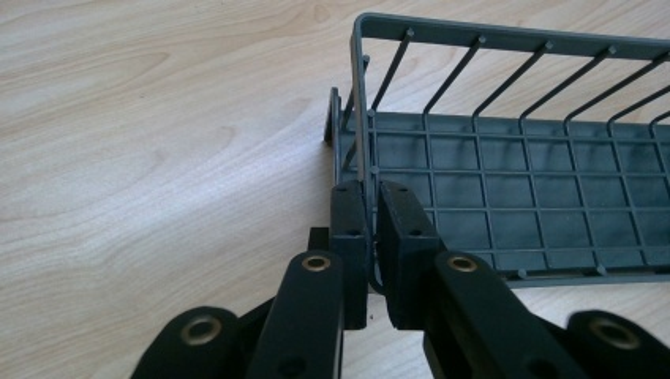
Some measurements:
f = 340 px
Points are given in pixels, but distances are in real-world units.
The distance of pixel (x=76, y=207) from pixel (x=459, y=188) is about twenty-one centimetres.
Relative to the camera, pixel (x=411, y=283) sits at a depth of eight centimetres.
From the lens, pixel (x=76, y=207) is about eighteen centimetres away.
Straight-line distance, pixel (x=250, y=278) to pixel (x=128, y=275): six centimetres.
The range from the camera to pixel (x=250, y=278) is eighteen centimetres.
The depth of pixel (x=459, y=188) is nineteen centimetres.
